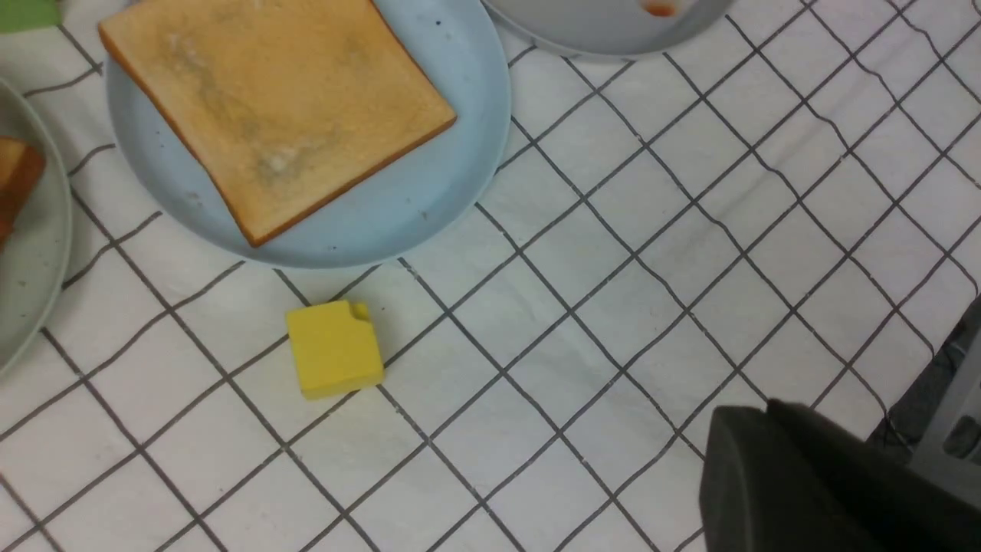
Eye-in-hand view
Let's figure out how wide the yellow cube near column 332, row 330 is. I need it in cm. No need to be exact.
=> 3 cm.
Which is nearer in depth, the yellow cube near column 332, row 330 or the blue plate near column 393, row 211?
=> The yellow cube.
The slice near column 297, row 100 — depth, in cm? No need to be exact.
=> 32 cm.
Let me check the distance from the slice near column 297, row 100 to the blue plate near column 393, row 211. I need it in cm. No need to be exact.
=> 7 cm.
